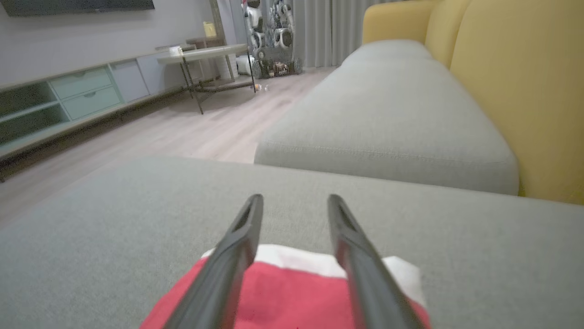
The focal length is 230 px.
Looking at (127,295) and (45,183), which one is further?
(45,183)

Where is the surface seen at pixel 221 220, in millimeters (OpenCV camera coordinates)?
(-86, 46, 273)

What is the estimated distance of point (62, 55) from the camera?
1.636 metres

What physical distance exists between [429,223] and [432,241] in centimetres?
2.8

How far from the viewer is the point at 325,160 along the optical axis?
1.615ft

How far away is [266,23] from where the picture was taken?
314.4 cm

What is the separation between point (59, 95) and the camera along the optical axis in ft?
4.779

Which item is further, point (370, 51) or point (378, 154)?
point (370, 51)

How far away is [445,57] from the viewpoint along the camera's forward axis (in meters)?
1.186

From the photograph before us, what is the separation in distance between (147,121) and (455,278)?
232.0cm

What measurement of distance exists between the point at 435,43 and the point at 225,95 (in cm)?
192.6

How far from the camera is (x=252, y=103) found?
2061mm

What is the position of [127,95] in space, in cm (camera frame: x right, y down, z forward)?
(-140.8, -74.7, 188.4)

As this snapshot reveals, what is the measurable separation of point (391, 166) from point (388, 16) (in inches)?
93.66

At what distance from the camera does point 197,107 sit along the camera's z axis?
2.158m

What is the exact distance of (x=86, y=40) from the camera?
1.765 meters

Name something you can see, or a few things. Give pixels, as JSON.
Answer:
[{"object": "garment", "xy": [292, 292]}]
